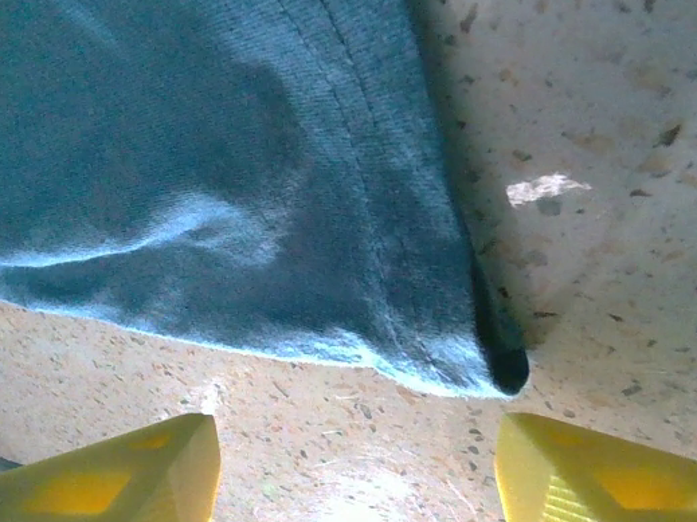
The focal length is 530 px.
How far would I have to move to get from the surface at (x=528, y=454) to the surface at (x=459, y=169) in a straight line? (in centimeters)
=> about 4.4 cm
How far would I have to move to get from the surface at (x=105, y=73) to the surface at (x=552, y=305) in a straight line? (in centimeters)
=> about 9.3 cm
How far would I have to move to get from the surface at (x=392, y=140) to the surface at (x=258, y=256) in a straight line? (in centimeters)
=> about 4.6 cm
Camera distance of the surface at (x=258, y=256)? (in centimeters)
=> about 11.1 cm
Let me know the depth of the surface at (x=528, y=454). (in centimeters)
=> about 7.8 cm
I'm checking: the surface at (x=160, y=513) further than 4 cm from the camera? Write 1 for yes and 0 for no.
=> 1
